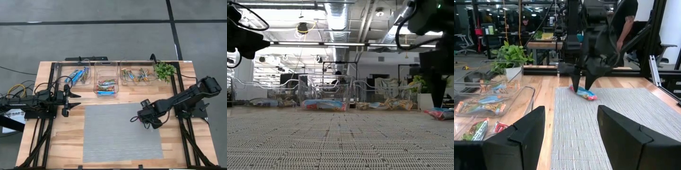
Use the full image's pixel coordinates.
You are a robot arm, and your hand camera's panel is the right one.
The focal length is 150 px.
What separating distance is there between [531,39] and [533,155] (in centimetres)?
227.5

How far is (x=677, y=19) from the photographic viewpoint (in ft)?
10.319

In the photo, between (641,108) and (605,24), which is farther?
(641,108)

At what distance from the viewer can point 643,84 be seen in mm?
678

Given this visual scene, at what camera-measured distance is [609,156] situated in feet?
0.292

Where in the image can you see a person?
[625, 21]

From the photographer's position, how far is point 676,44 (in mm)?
3175

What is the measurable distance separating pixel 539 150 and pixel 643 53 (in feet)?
2.506

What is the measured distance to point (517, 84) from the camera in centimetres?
63.1

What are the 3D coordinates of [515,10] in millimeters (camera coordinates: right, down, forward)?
(-1415, -2013, 4056)

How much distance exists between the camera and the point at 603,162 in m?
0.286

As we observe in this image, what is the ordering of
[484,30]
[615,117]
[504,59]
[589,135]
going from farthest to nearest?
[484,30]
[504,59]
[589,135]
[615,117]

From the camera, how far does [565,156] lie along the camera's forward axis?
294 mm

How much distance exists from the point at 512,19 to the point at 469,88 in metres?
4.177

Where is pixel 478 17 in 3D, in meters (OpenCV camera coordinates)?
(-2.462, -1.875, 4.071)

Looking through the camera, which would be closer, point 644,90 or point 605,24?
point 605,24

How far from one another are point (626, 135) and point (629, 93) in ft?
1.782

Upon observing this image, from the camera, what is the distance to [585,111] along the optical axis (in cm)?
45.1
